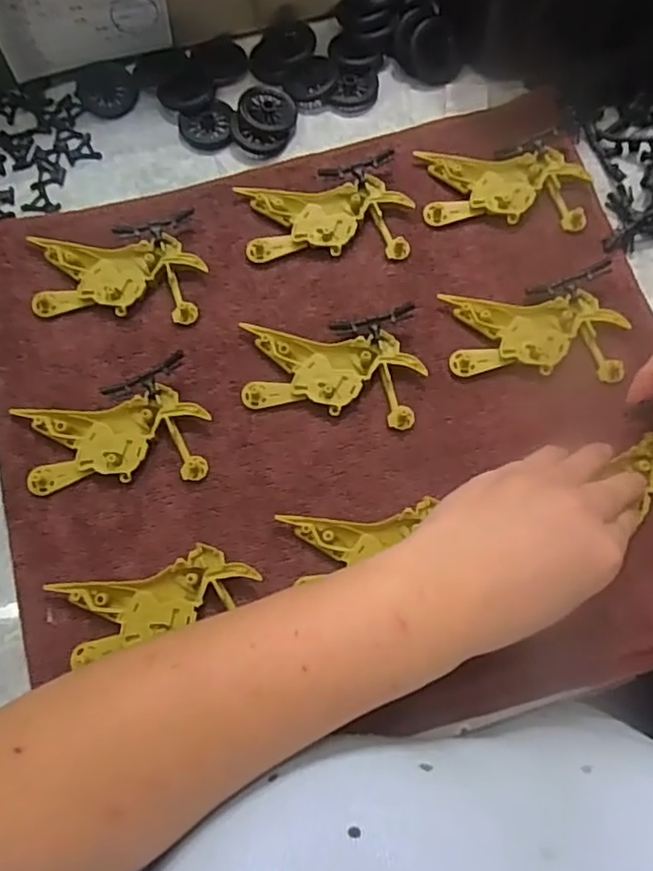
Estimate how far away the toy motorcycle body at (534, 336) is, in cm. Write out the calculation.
Opposite edges: (453, 317), (631, 324)
True size: about 10.4 cm
Size in pixels = sqrt((631 - 453)^2 + (324 - 317)^2) = 178 px
Focal length: about 640 px
Depth = focal length * true size / size in pixels = 640 * 10.4 / 178 = 37.4 cm
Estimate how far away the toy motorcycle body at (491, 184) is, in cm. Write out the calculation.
Opposite edges: (428, 174), (591, 181)
True size: about 10.2 cm
Size in pixels = sqrt((591 - 428)^2 + (181 - 174)^2) = 163 px
Depth = focal length * true size / size in pixels = 640 * 10.2 / 163 = 40.0 cm
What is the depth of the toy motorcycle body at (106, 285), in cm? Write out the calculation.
Opposite edges: (47, 261), (208, 270)
True size: about 9.7 cm
Size in pixels = sqrt((208 - 47)^2 + (270 - 261)^2) = 161 px
Depth = focal length * true size / size in pixels = 640 * 9.7 / 161 = 38.6 cm
